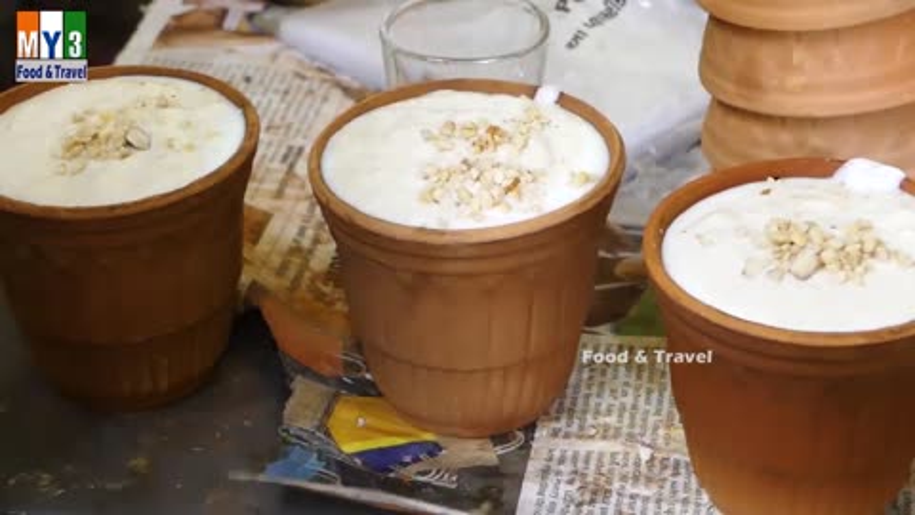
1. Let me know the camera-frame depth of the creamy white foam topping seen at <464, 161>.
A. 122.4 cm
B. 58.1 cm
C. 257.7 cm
B. 58.1 cm
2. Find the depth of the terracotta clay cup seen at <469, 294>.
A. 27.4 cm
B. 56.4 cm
B. 56.4 cm
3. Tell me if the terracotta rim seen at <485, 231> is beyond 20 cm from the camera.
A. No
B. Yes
B. Yes
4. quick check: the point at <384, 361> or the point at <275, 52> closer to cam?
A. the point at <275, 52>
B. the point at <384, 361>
B. the point at <384, 361>
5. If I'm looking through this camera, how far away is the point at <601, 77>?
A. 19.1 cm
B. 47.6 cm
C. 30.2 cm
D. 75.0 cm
D. 75.0 cm
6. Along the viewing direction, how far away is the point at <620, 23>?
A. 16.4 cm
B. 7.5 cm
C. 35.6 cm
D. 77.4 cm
D. 77.4 cm
